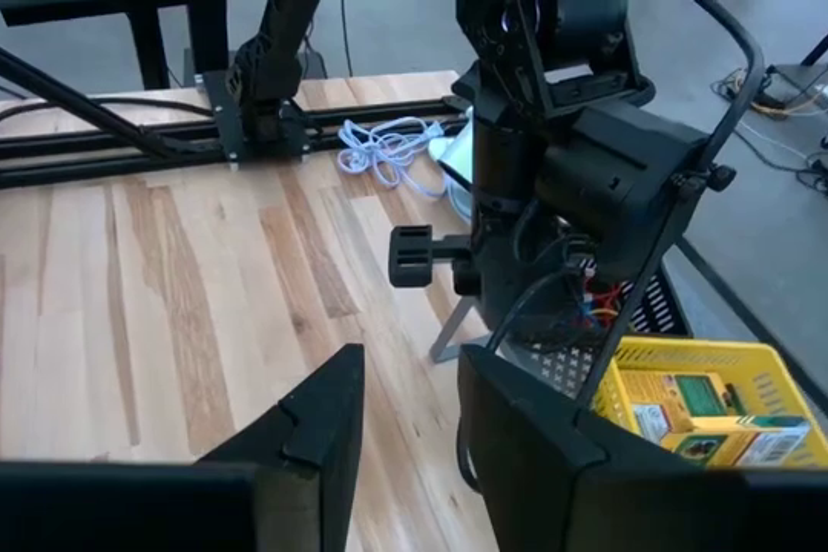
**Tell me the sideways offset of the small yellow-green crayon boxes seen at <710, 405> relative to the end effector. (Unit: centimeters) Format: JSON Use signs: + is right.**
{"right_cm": 26.9}

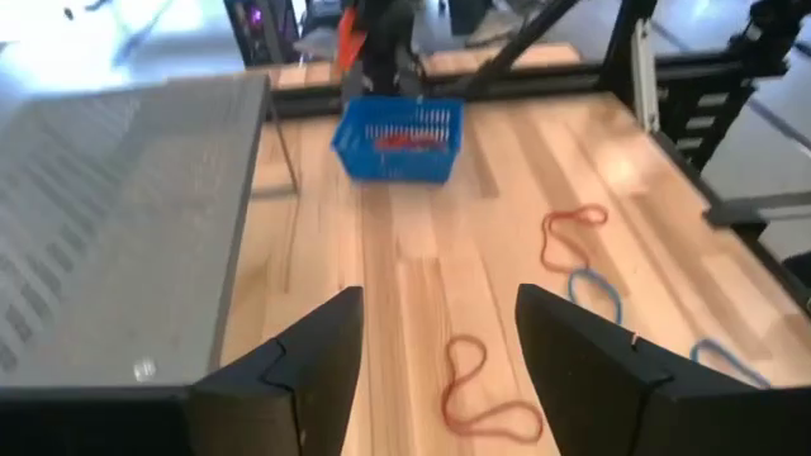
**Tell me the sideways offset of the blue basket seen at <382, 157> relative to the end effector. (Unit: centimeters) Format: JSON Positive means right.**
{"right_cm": -4.3}

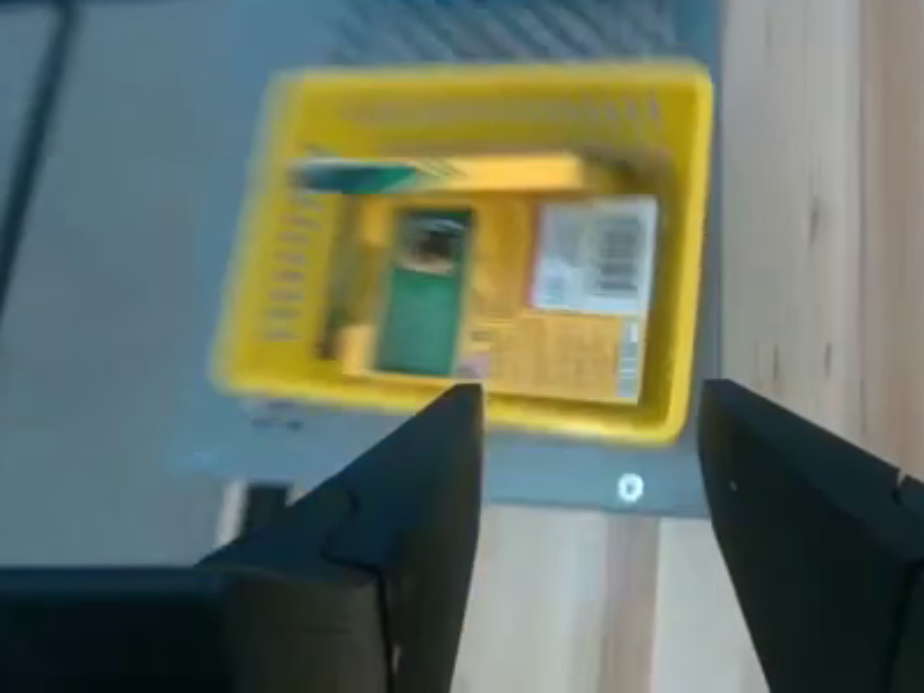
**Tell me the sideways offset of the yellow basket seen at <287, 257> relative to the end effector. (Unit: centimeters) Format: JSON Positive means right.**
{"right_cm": -9.7}

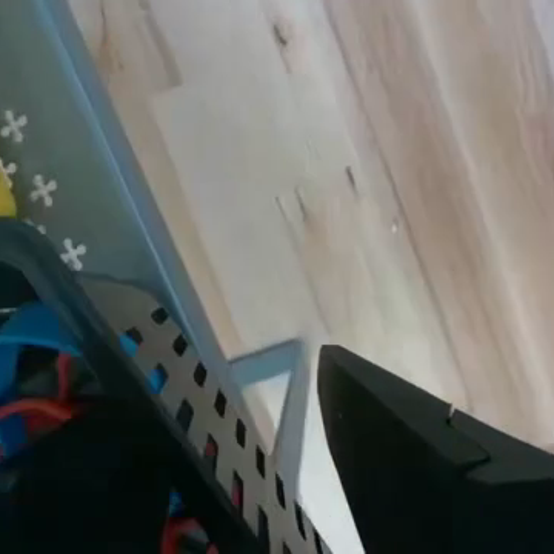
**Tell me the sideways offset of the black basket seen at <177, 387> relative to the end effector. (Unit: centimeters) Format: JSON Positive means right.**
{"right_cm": -1.6}

